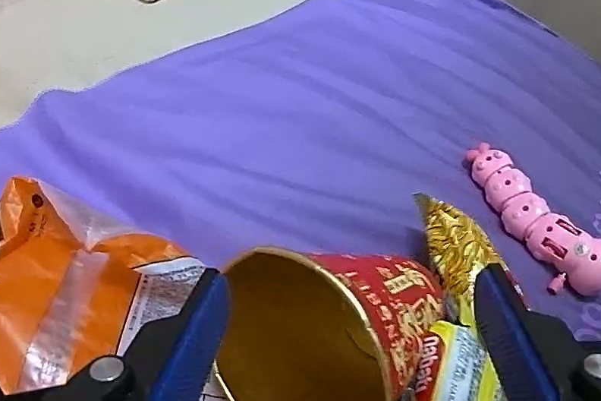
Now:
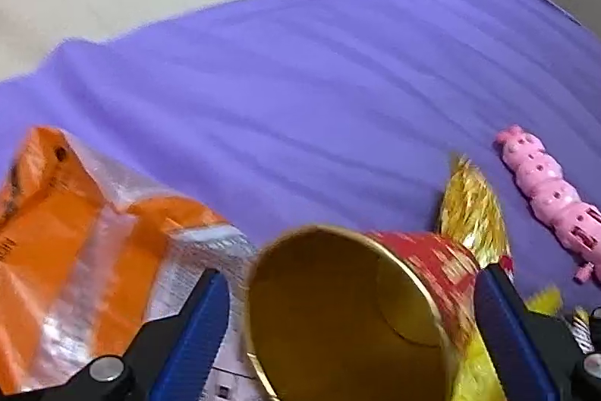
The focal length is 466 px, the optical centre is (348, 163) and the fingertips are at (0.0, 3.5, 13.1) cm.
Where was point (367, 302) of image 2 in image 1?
[320, 318]
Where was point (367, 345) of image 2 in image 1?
[324, 358]
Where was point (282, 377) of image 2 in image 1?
[247, 392]
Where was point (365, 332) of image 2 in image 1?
[321, 346]
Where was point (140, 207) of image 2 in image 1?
[106, 245]
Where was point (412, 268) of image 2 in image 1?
[347, 284]
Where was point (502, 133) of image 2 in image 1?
[471, 151]
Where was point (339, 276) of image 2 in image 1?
[290, 294]
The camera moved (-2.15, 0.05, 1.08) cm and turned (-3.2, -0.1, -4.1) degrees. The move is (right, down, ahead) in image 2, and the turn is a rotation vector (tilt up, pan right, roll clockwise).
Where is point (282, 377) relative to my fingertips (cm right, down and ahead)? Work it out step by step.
Match in image 1: (247, 392)
Lens distortion: too large to triangulate
Depth ≈ 13.9 cm
Right of the camera ≈ -2.1 cm
Down from the camera ≈ 7.0 cm
From the fingertips = (right, down, depth) − fingertips = (-2.1, 7.0, 13.9) − (0.0, 3.5, 13.1) = (-2.1, 3.5, 0.8) cm
Between the fingers? no
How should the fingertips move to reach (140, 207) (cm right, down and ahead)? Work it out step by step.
Match in image 1: (106, 245)
Lens distortion: too large to triangulate
Depth ≈ 15.5 cm
Right of the camera ≈ -7.5 cm
Down from the camera ≈ 1.6 cm
From the fingertips = (right, down, depth) − fingertips = (-7.5, 1.6, 15.5) − (0.0, 3.5, 13.1) = (-7.5, -1.9, 2.4) cm
Between the fingers? no
